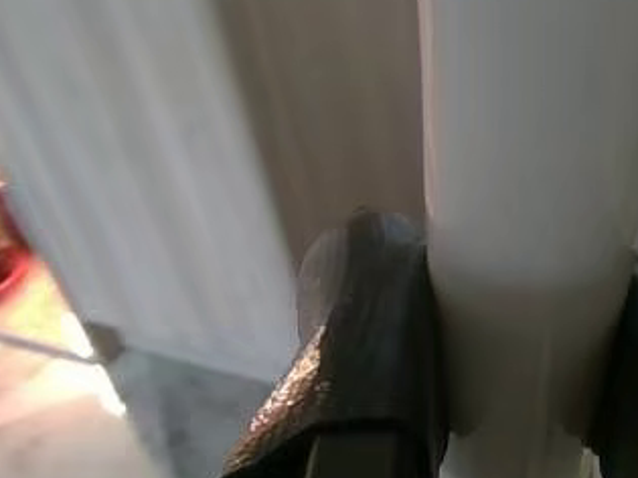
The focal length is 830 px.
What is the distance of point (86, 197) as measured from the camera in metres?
1.041

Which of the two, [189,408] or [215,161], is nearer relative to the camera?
[215,161]

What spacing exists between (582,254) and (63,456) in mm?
1191

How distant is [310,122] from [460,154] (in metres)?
0.864

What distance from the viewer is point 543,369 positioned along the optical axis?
83 millimetres

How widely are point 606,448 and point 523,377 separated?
15mm

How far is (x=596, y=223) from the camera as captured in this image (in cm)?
7.1

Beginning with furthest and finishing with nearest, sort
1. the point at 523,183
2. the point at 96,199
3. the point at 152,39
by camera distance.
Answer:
1. the point at 96,199
2. the point at 152,39
3. the point at 523,183

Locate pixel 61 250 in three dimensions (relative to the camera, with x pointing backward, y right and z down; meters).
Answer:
(-1.144, -0.327, 0.013)

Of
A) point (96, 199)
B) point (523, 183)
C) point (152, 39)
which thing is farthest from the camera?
point (96, 199)

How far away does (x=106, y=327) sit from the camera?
126.4 cm

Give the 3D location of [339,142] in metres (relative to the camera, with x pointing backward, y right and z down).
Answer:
(-0.981, 0.025, -0.113)

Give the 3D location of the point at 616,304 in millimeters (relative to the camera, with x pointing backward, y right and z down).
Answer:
(-79, 29, 7)

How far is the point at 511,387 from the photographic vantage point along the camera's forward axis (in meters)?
0.085

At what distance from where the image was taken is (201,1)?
2.518 ft

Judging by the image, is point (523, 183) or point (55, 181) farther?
point (55, 181)

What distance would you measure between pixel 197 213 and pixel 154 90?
15.3 centimetres

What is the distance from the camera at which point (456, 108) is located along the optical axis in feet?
0.226

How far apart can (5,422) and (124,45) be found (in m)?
0.650

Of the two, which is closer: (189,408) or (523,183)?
(523,183)

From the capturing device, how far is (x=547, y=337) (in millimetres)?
80

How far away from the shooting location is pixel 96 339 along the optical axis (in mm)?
1266
